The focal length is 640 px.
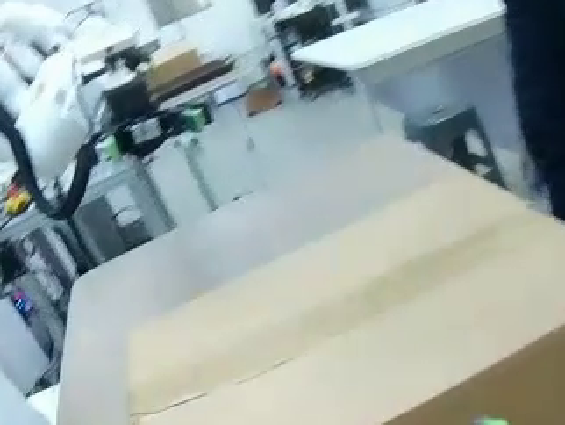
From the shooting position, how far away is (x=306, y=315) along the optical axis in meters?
0.465

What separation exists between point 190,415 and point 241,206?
64.8 centimetres

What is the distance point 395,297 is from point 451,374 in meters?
0.098

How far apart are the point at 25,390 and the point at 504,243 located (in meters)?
2.418

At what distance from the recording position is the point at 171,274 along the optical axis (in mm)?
898

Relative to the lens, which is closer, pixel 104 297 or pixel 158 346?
pixel 158 346

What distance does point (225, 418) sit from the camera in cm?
39.1

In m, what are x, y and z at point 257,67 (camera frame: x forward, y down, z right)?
(5.710, -1.322, -0.230)

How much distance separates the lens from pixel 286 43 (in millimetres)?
5642

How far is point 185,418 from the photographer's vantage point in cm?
40.8

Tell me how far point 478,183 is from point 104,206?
208.2 centimetres

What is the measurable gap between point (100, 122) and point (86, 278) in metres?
0.352

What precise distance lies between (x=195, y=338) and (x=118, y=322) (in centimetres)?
36.1

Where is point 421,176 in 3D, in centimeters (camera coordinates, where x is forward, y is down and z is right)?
(87.0, -5.1, 19.3)

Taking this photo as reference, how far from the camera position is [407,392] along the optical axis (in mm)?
352

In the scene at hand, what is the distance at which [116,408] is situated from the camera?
0.633 meters

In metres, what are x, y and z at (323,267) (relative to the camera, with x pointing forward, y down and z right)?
(0.516, 0.045, 0.034)

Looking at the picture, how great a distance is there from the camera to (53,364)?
243.6 cm

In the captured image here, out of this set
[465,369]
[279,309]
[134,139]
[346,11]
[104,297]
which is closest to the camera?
[465,369]

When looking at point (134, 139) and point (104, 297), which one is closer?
point (134, 139)

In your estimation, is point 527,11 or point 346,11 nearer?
point 527,11

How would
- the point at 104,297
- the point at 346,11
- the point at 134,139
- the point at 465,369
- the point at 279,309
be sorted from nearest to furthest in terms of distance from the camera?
1. the point at 465,369
2. the point at 279,309
3. the point at 134,139
4. the point at 104,297
5. the point at 346,11

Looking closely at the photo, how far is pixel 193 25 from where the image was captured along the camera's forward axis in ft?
17.823
